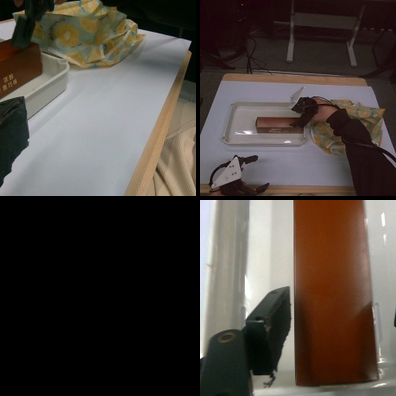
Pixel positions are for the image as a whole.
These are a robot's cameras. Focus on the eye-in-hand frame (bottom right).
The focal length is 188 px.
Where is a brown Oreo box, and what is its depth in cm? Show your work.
Pixel: (332, 275)
Edge pixels: (294, 287), (370, 286)
Size in the image = √((370 − 294)² + (287 − 286)²) = 76 px
Physical size ≈ 4.8 cm
Depth = focal length × physical size / size in the image = 188 × 4.8 / 76 = 11.9 cm
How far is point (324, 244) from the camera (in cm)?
12.1
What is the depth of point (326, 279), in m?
0.12
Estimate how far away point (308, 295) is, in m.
0.11
